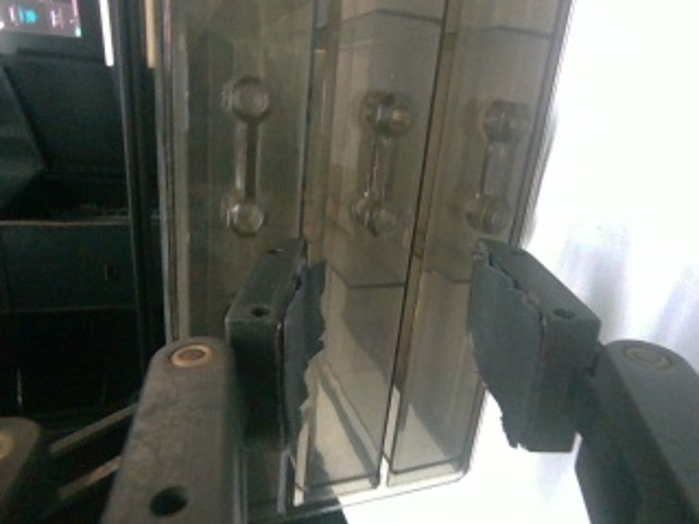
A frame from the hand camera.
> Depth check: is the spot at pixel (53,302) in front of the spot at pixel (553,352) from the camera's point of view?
No.
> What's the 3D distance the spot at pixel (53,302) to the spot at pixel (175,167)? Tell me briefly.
About 126 cm, straight-line.
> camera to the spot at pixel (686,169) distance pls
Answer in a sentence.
It's roughly 10 cm from the lens.
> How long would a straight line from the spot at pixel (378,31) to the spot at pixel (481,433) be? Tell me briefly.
Roughly 14 cm.
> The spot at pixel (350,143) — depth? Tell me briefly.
Maybe 12 cm.
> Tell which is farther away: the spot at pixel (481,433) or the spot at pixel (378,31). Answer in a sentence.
That's the spot at pixel (481,433).
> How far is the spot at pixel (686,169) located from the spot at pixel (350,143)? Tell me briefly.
Estimated: 7 cm.
